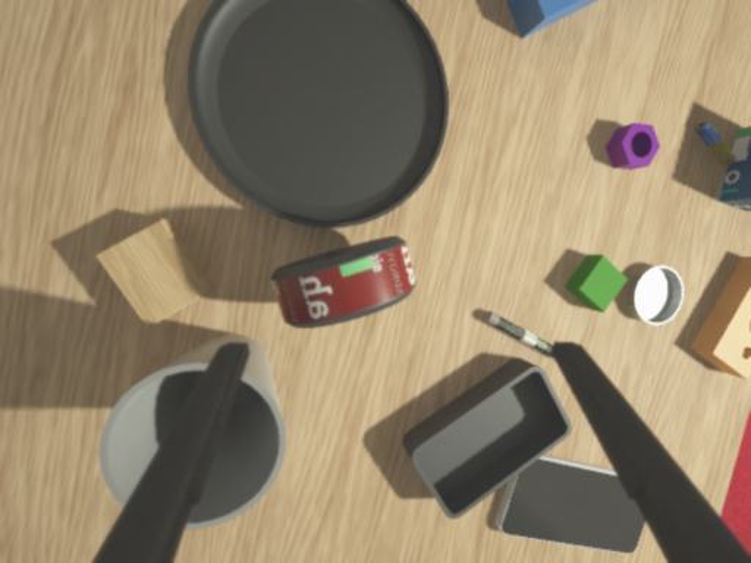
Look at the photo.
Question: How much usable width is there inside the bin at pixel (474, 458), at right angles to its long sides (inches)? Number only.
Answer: 2.4

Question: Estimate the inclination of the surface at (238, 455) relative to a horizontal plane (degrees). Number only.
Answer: 84

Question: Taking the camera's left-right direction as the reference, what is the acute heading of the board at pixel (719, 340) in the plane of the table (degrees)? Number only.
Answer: 58

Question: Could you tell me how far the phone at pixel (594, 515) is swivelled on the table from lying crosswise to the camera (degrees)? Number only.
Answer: 18

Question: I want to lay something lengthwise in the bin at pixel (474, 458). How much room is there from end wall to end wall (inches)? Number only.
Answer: 4.5

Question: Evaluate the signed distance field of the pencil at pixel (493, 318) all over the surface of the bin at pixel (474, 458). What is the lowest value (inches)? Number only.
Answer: 0.5

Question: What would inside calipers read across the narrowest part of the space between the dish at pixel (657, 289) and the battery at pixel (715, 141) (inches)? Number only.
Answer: 4.2

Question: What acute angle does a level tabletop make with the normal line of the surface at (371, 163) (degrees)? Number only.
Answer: 90

